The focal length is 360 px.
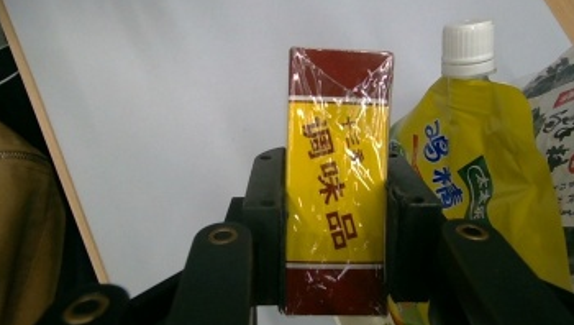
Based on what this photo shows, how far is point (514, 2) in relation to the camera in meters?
0.371

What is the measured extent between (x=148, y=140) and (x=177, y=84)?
5.8cm

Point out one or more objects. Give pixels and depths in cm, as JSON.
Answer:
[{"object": "yellow spouted pouch", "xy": [471, 168], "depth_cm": 15.8}]

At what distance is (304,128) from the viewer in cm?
8.5

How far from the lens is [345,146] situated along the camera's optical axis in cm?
8.5

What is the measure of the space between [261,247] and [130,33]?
32.9 centimetres

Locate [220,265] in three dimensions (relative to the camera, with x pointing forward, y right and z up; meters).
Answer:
(0.061, -0.011, -0.017)

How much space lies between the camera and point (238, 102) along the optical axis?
0.332 meters

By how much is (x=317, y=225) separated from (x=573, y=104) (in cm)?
21.4

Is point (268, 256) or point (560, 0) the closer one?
point (268, 256)

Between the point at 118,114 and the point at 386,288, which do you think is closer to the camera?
the point at 386,288

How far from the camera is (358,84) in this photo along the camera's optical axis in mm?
84

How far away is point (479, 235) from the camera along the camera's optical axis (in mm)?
68

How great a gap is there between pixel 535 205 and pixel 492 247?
0.260ft

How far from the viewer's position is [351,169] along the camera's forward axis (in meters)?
0.085

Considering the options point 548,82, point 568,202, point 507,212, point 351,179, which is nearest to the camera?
point 351,179

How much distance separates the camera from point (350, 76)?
3.28 inches

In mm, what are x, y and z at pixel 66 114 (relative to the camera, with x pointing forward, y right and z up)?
(320, -197, 43)
